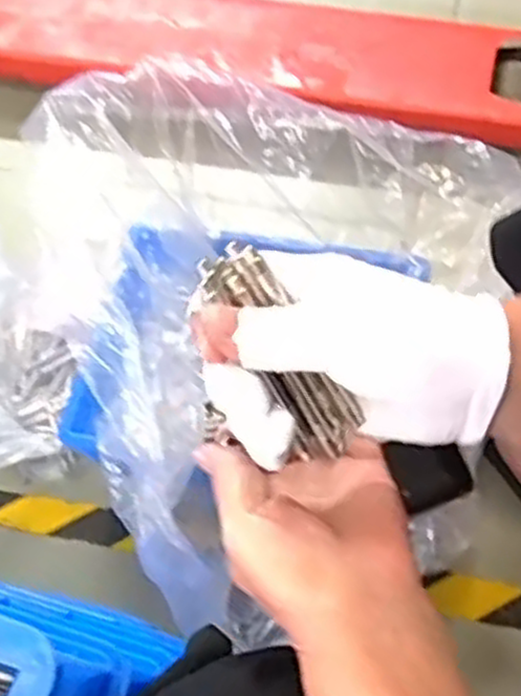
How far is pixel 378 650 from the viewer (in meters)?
0.317

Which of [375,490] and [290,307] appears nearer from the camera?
[290,307]

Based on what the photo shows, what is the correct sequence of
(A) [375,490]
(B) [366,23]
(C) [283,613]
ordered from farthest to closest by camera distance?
1. (B) [366,23]
2. (A) [375,490]
3. (C) [283,613]

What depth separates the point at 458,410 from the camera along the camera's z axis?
0.314 m

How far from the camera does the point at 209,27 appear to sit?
1040 mm

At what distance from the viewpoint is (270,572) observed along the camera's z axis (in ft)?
1.116

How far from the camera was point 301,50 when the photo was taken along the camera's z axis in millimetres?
1001

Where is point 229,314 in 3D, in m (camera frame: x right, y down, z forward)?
(-0.011, -0.013, 0.309)

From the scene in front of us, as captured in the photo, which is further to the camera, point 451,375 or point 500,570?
point 500,570

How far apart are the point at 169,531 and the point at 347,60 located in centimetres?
66.9

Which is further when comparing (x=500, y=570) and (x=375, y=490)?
(x=500, y=570)

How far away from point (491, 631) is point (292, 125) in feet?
1.743

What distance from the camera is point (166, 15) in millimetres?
1061

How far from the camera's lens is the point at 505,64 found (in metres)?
0.961

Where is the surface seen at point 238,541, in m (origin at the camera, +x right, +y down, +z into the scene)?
(-0.008, 0.085, 0.354)

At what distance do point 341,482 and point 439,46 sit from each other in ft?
2.552

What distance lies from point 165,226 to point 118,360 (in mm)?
208

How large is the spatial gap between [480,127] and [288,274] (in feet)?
2.290

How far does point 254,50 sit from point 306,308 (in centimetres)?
78.4

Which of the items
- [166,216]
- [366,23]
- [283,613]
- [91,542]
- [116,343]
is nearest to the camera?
[283,613]

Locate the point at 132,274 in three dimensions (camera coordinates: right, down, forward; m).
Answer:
(-0.104, -0.062, 0.681)

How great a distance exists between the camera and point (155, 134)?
0.828m

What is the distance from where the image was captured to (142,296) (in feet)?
2.225
